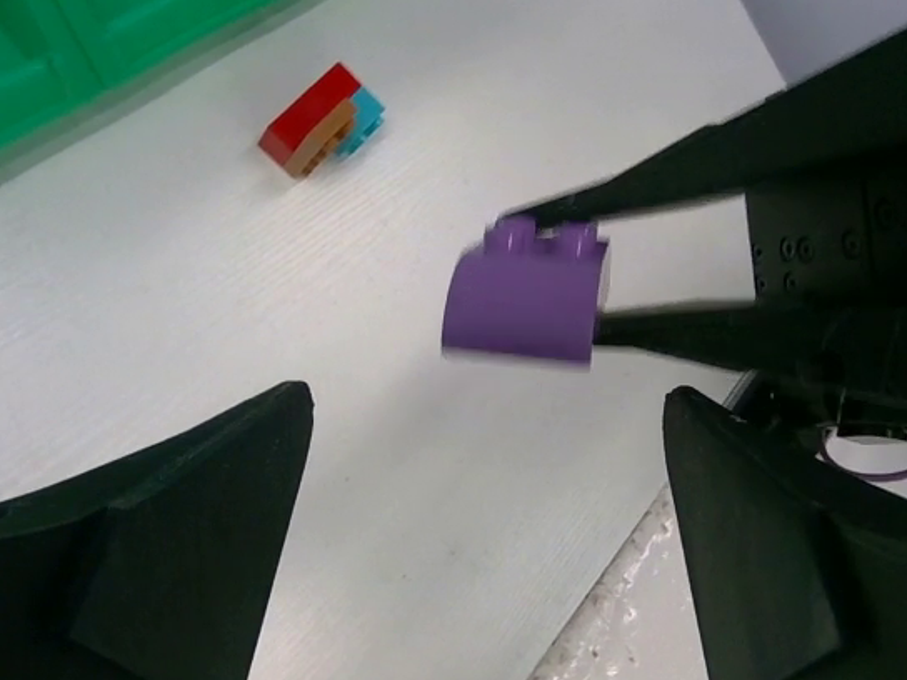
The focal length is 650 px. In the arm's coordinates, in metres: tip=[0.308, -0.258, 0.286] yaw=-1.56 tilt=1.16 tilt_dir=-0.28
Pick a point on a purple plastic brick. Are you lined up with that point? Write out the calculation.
Purple plastic brick: at (522, 297)
Spot straight below the gripper: (245, 426)
Offset right in the picture ≈ -0.004 m
Offset up in the picture ≈ 0.018 m
Picture right, in the arm's axes = (cos(yaw), sin(yaw)) = (cos(-1.56), sin(-1.56)) = (0.011, -1.000)
Picture up, in the arm's axes = (-sin(yaw), cos(yaw)) = (1.000, 0.011)
Move = offset right * picture right + offset up * picture up = -0.004 * (0.011, -1.000) + 0.018 * (1.000, 0.011) = (0.018, 0.004) m
Goal = tip + move = (0.308, -0.258) + (0.018, 0.004) = (0.326, -0.254) m
Length of the move = sqrt(0.018^2 + 0.004^2) = 0.018 m
Lined up (within 0.02 m)? 0.018 < 0.02, so yes
